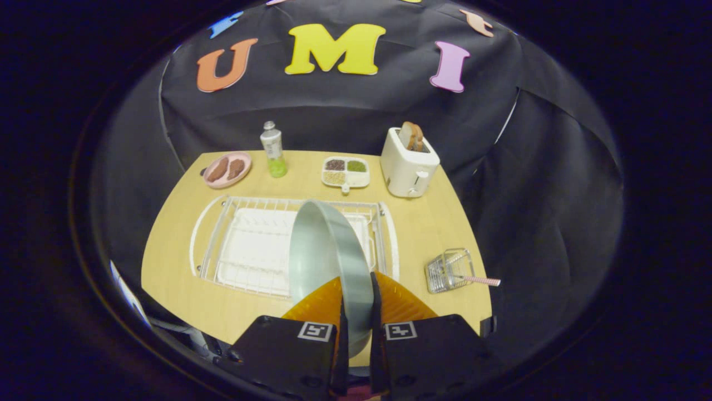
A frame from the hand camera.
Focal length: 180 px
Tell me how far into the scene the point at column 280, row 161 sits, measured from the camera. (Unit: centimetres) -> 53.2 centimetres
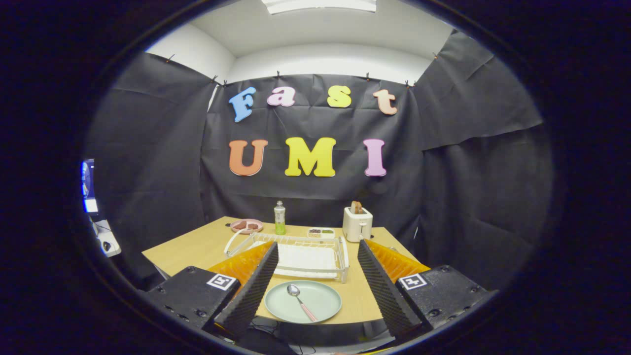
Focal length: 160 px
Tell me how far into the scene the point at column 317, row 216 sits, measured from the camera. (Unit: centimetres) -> 112.2 centimetres
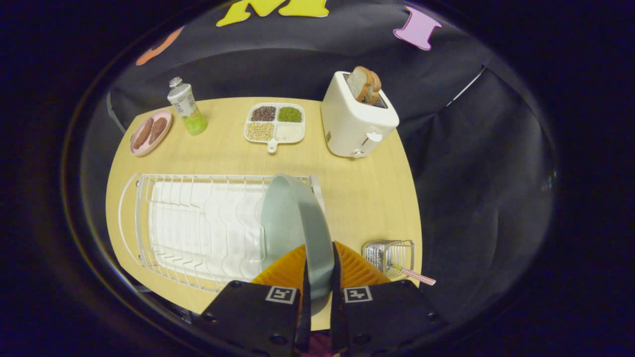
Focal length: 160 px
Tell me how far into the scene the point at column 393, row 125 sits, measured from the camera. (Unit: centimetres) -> 30.6 centimetres
